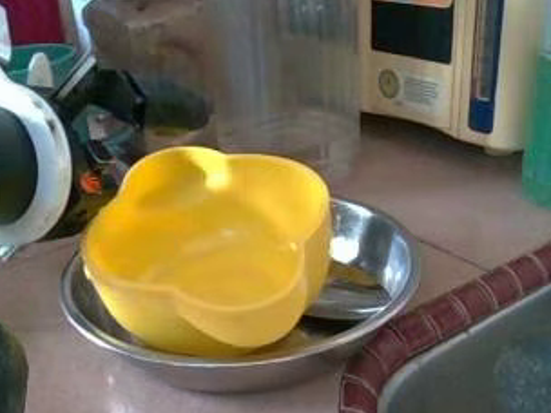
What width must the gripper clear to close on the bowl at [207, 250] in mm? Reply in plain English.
Looks like 105mm.
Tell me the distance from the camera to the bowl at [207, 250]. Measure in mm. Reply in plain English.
Roughly 354mm.
